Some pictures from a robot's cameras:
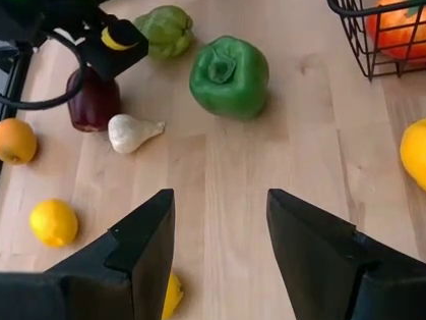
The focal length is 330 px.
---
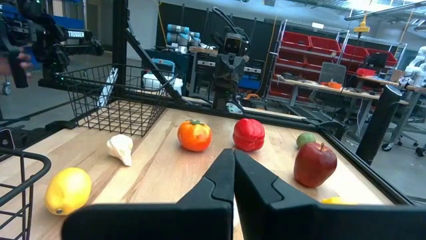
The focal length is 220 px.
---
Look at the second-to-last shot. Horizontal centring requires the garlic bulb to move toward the right.
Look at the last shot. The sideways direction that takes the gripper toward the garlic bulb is left.
